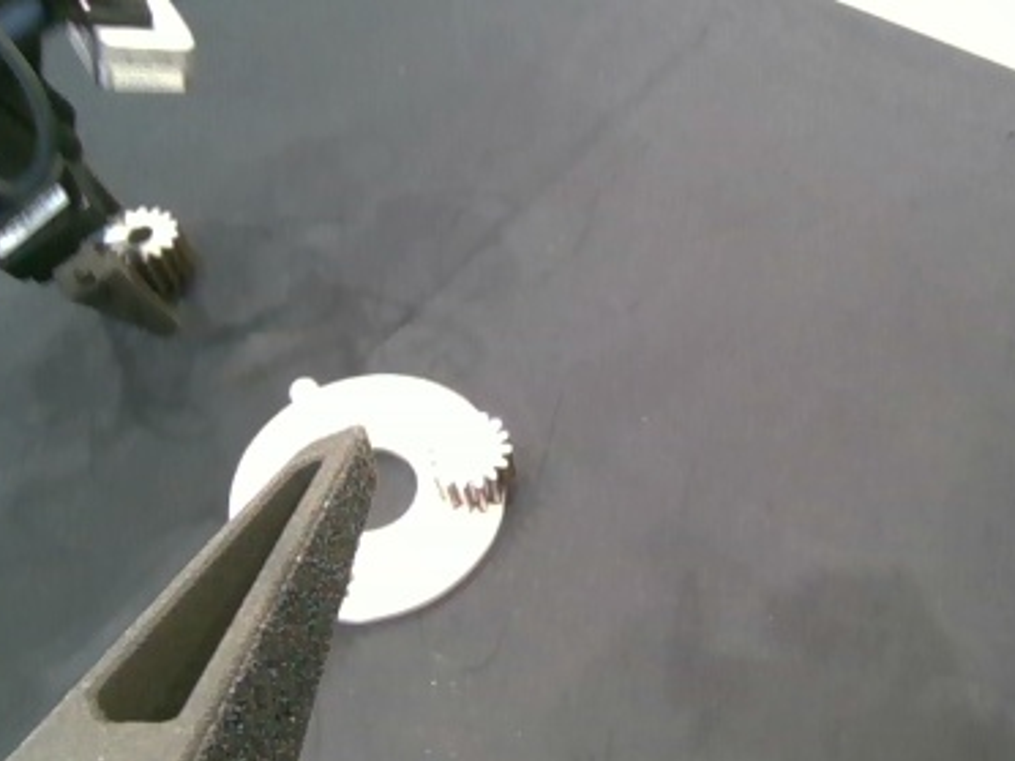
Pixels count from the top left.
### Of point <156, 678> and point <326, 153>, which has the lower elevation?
point <326, 153>

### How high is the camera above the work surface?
roughly 40.7 cm

